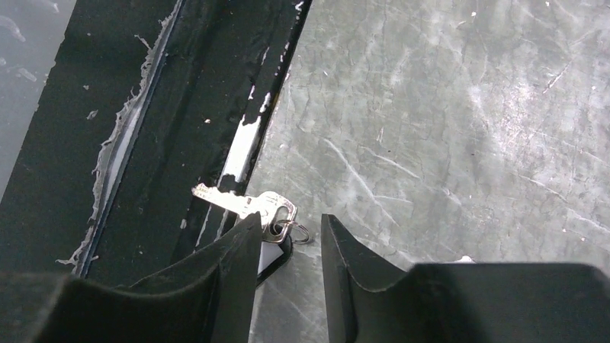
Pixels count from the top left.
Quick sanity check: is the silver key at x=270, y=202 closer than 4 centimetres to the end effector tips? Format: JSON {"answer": true}
